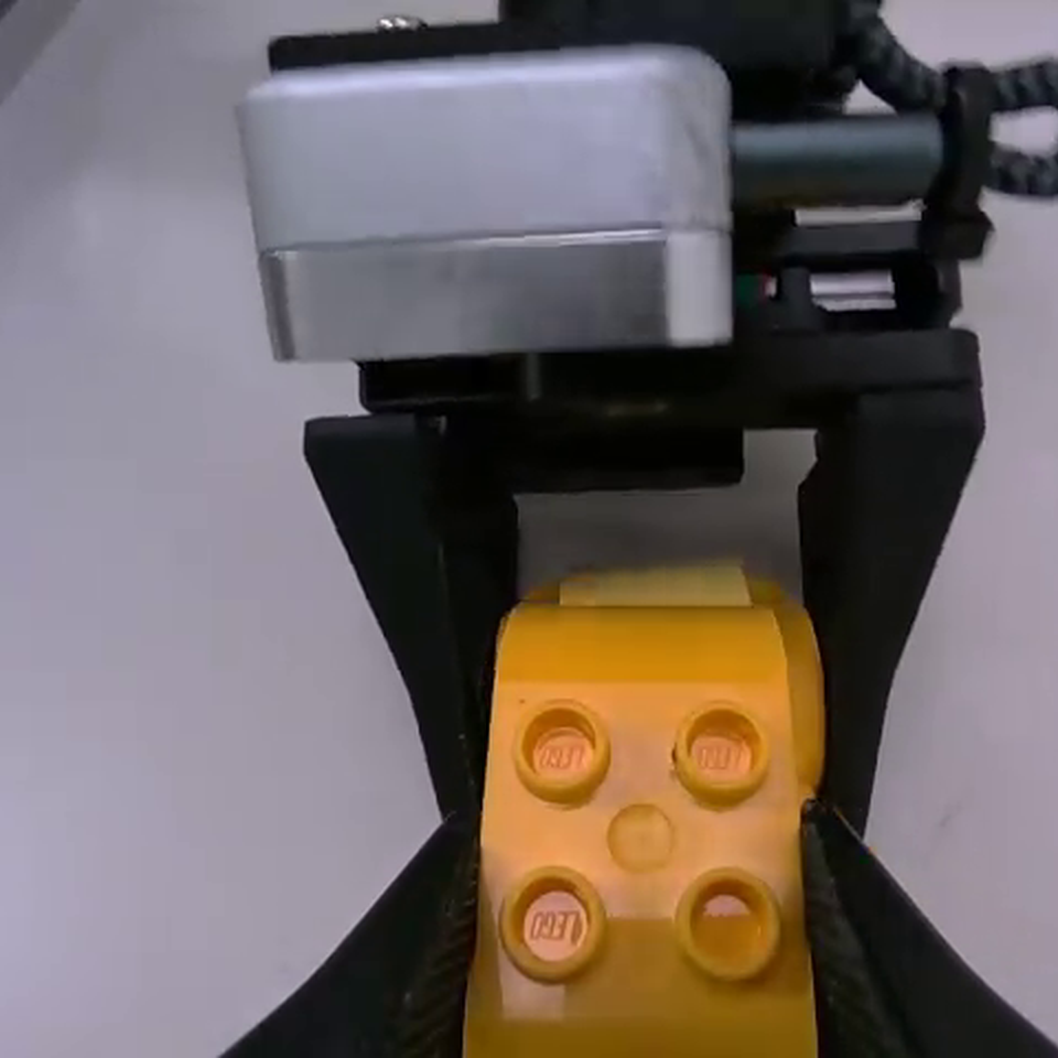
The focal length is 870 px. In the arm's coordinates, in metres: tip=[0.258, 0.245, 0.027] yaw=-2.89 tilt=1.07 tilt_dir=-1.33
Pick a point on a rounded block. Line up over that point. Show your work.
Rounded block: pixel (646, 834)
Going straight down, the gripper lands at: (639, 856)
Gap right in the image: about 0.001 m
Gap up in the image: about -0.001 m
Image right, in the arm's axes = (cos(yaw), sin(yaw)) = (cos(-2.89), sin(-2.89)) = (-0.969, -0.249)
Image up, in the arm's axes = (-sin(yaw), cos(yaw)) = (0.249, -0.969)
Move = gap right * image right + gap up * image up = 0.001 * (-0.969, -0.249) + (-0.001) * (0.249, -0.969) = (-0.001, 0.001) m
Target = tip + move = (0.258, 0.245) + (-0.001, 0.001) = (0.257, 0.246) m
Distance to move = sqrt((-0.001)^2 + 0.001^2) = 0.001 m
Lined up before the move (within 0.02 m)? 0.001 < 0.02, so yes
